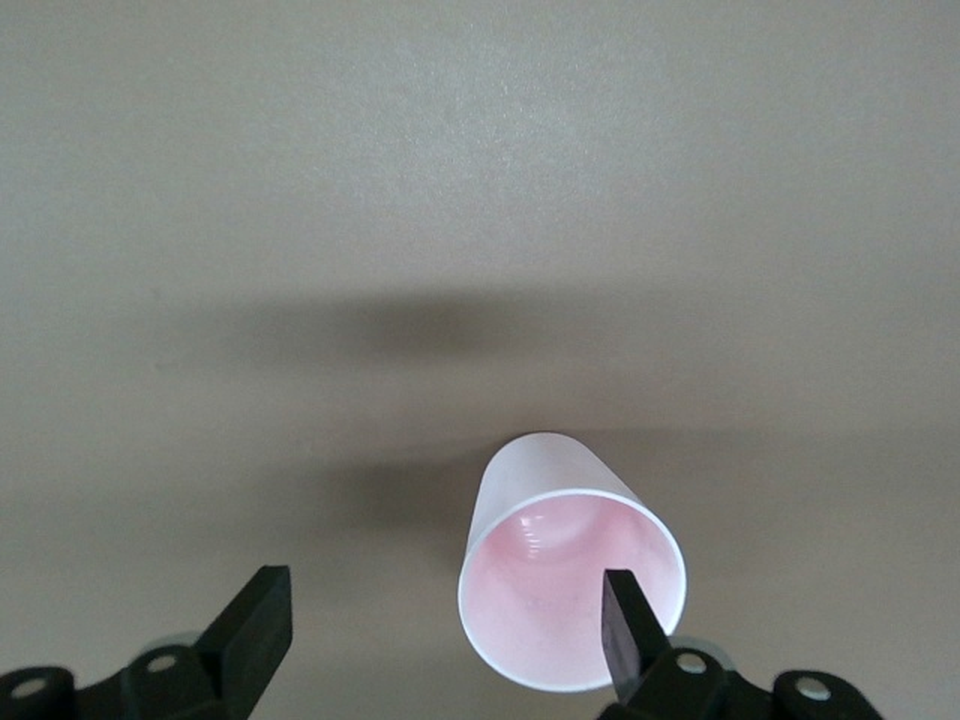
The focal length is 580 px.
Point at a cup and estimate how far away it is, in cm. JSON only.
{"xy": [558, 521], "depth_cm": 26.3}
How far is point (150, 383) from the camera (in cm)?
24.8
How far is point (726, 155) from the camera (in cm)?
23.6
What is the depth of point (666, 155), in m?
0.235
